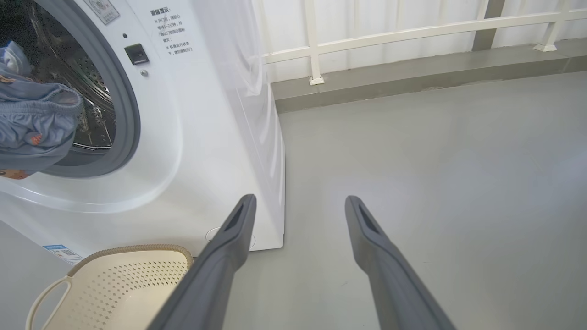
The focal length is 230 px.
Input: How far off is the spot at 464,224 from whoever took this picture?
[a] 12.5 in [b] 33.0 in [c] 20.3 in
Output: [c] 20.3 in
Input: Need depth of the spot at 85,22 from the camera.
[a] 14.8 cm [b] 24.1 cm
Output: [b] 24.1 cm
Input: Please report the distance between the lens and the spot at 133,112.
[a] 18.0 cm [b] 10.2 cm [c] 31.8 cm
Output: [c] 31.8 cm
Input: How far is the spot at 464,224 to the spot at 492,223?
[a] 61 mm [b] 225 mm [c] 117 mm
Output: [a] 61 mm
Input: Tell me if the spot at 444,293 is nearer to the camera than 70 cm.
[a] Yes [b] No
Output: [a] Yes
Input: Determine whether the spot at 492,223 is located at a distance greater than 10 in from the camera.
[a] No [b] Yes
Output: [b] Yes
